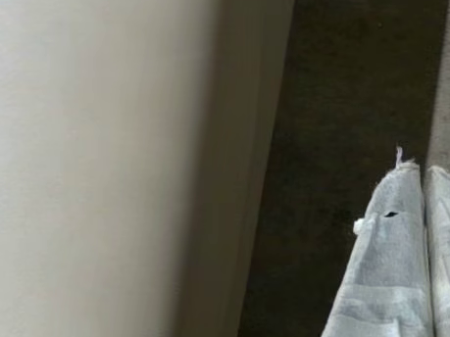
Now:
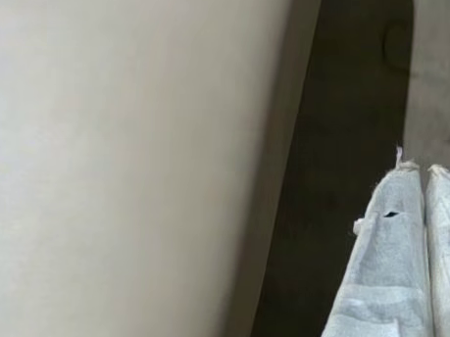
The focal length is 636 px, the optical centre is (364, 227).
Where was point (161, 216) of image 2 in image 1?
[28, 239]
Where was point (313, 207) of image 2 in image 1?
[340, 33]
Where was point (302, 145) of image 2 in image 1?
out of view
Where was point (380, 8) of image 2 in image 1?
out of view
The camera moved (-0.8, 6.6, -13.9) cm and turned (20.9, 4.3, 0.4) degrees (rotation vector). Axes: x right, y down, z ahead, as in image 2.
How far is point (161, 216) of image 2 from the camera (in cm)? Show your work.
Match in image 1: (28, 239)
Lens distortion: small
Corrected for the turn = (28, 239) rotated by (-20.9, -4.3, -0.4) degrees = (-66, 493)
Parallax in y = 493 - 216 = 277 px
Pixels from centre = 493 - 227 = 266 px
Depth = (focal length * move down - pixels from centre * move ahead) / parallax = (636 * 6.6 - 266 * (-13.9)) / 277 = (4197.6 - (-3697.4)) / 277 = 7895 / 277 = 28.5 cm
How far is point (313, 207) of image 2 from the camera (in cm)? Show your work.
Match in image 1: (340, 33)
Lens distortion: small
Corrected for the turn = (340, 33) rotated by (-20.9, -4.3, -0.4) degrees = (293, 271)
Parallax in y = 271 - 207 = 64 px
Pixels from centre = 271 - 227 = 44 px
Depth = (focal length * move down - pixels from centre * move ahead) / parallax = (636 * 6.6 - 44 * (-13.9)) / 64 = (4197.6 - (-611.6)) / 64 = 4809.2 / 64 = 75.1 cm
